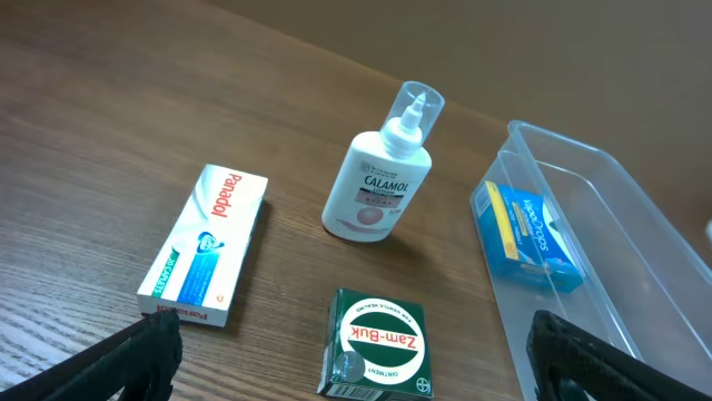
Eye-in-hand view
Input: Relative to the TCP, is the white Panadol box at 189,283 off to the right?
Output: No.
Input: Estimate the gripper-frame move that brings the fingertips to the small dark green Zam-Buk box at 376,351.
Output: Right: 1 inch; down: 4 inches; forward: 3 inches.
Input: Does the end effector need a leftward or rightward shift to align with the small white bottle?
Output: Right.
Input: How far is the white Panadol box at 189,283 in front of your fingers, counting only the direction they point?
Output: 4 inches.
